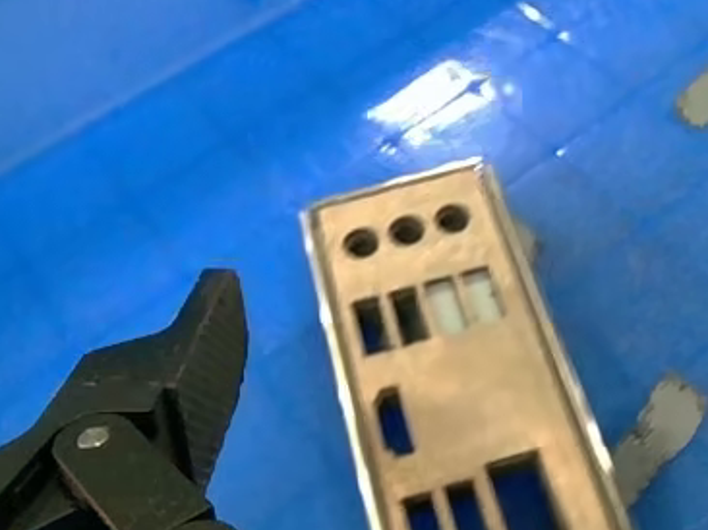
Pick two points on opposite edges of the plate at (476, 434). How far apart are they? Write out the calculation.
Physical span ~ 5.4 cm
Edge pixels: (355, 459), (583, 396)
Span in pixels = sqrt((583 - 355)**2 + (459 - 396)**2) = 237 px
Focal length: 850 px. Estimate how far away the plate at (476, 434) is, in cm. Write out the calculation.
Depth = focal length * physical span / span in pixels = 850 * 5.4 / 237 = 19.4 cm
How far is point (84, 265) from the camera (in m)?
0.24
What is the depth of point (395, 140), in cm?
25.9
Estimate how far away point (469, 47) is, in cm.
27.7
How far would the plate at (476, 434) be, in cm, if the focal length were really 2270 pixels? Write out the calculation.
Depth = focal length * physical span / span in pixels = 2270 * 5.4 / 237 = 51.7 cm
